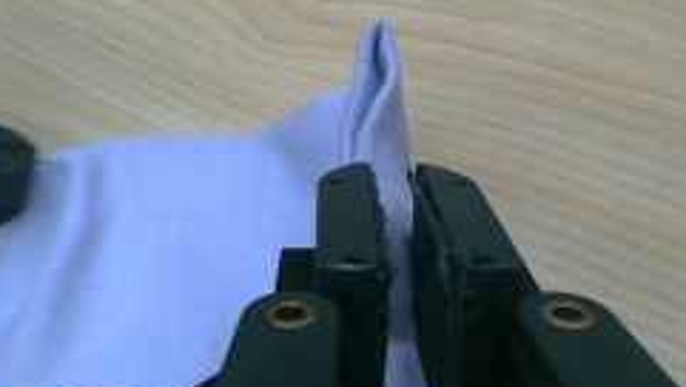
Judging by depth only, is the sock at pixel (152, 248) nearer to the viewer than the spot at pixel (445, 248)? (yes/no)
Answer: No
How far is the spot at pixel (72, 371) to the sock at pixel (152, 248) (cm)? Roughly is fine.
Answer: Roughly 4cm.
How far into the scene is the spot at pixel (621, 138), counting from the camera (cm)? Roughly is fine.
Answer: Approximately 17cm.
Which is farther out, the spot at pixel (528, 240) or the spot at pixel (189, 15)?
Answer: The spot at pixel (189, 15) is further.
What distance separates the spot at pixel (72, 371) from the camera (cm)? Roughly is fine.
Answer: 15cm or so.
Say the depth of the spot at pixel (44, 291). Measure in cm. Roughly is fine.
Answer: That's 16cm.
